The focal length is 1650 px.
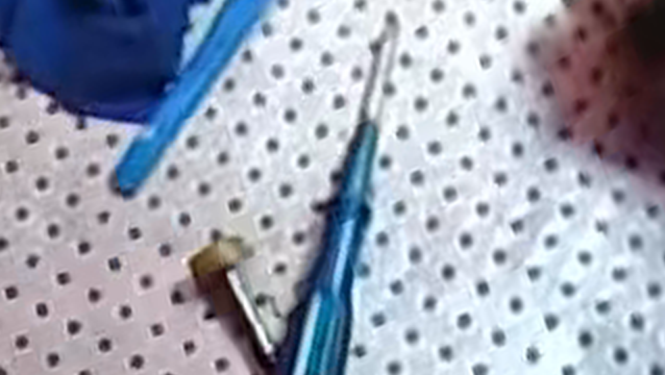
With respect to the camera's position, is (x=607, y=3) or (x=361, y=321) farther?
(x=607, y=3)

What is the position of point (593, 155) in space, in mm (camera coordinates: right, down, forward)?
(117, -15, 746)

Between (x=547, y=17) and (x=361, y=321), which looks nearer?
(x=361, y=321)

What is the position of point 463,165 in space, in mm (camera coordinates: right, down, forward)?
(59, -10, 742)

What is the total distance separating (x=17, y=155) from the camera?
736mm

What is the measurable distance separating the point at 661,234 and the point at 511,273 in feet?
0.22

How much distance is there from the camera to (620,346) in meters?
0.70

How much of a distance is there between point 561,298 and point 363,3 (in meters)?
0.17

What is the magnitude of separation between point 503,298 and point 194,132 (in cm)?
15.7

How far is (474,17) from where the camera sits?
0.78 m

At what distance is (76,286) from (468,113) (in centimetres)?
19.3

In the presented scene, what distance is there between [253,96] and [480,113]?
104 mm

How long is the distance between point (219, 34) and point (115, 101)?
5.8 centimetres

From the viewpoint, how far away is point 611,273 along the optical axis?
71.8cm

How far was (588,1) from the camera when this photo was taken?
2.556 ft

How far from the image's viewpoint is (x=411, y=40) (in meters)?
0.77

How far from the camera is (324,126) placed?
29.38 inches

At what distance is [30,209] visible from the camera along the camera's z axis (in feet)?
2.38

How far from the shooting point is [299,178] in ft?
2.42

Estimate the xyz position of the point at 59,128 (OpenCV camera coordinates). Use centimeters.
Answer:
(-12.3, -2.7, 73.9)
